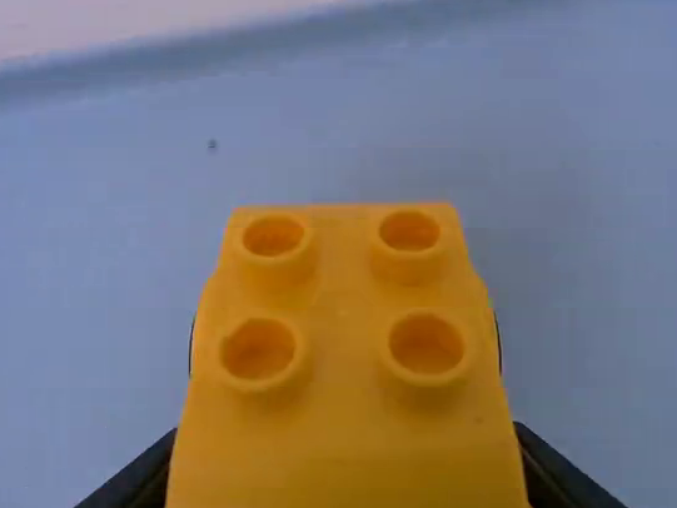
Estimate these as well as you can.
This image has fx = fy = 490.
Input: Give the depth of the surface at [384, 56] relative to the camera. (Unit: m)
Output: 0.160 m.
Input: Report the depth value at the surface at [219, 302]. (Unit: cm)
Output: 7.8 cm.
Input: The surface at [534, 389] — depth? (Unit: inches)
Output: 5.3 in.
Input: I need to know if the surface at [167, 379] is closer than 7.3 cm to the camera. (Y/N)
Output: N.
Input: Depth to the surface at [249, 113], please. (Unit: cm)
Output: 15.5 cm.
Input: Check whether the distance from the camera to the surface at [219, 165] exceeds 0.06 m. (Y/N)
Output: Y.
